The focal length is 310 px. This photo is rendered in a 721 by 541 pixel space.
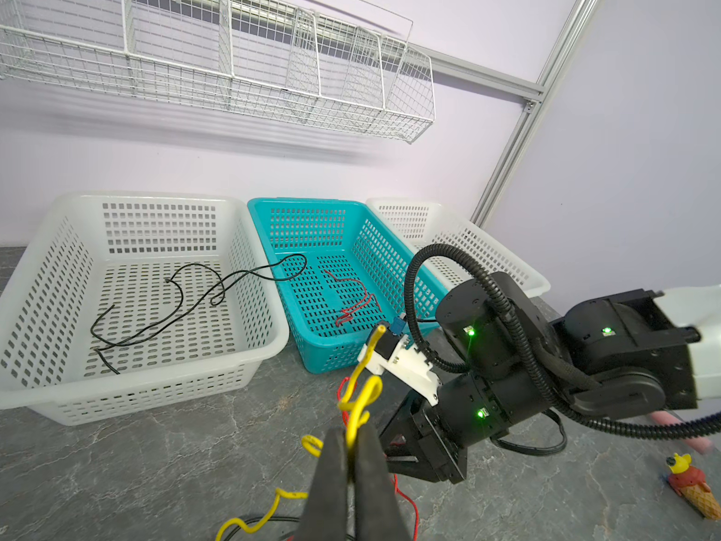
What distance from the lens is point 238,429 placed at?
1.178 feet

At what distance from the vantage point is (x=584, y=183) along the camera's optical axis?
0.768 m

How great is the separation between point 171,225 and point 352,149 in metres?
0.396

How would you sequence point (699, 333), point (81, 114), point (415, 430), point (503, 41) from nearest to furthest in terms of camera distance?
1. point (699, 333)
2. point (415, 430)
3. point (81, 114)
4. point (503, 41)

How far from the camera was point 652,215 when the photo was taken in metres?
0.672

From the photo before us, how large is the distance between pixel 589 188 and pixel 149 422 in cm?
94.5

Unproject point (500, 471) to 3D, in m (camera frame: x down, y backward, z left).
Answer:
(0.243, -0.416, -0.181)

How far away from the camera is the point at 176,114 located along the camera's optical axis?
0.507 meters

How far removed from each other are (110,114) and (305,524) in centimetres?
62.1

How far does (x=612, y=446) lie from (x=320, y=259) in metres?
0.570

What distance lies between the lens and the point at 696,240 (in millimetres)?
622

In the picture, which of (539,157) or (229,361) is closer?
(229,361)

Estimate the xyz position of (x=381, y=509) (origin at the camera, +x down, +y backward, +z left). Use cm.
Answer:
(4.6, -6.4, -0.4)

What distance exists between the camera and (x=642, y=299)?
259mm

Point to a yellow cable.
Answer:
(363, 399)

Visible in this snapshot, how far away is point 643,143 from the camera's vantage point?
0.677m

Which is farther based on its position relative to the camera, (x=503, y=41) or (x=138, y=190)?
(x=503, y=41)

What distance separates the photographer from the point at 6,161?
43.6cm
